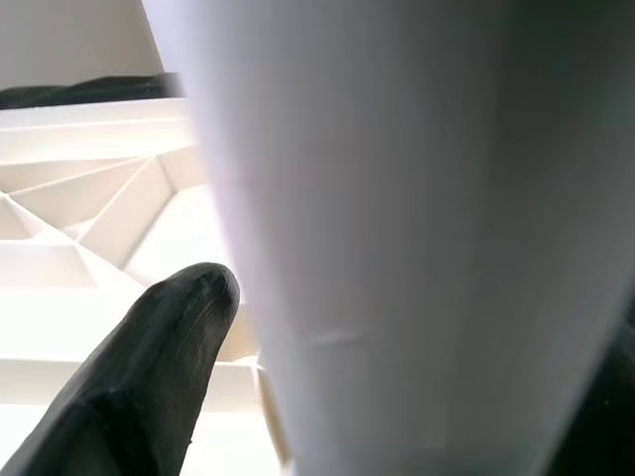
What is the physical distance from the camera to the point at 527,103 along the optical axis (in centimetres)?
7.6

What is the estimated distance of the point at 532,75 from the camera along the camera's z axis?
7.5 centimetres

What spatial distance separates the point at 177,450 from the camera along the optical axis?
0.070 m

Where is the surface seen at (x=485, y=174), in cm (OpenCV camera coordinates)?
(3.4, -1.2, 8.1)

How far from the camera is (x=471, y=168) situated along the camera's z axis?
81 millimetres

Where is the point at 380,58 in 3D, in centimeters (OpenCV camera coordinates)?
(1.3, -3.5, 8.0)

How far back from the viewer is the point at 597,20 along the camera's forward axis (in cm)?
9.1

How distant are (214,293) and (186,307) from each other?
1.3 centimetres

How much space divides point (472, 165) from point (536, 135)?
0.51 inches

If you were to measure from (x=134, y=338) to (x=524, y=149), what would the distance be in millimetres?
81

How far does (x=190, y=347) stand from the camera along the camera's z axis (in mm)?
70

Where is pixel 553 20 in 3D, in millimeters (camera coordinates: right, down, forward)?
(45, -41, 76)

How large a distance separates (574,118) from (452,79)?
0.026 meters

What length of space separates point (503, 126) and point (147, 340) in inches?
2.96

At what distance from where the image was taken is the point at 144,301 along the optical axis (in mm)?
93

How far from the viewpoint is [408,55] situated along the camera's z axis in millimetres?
77

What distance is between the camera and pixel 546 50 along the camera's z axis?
7.6 centimetres
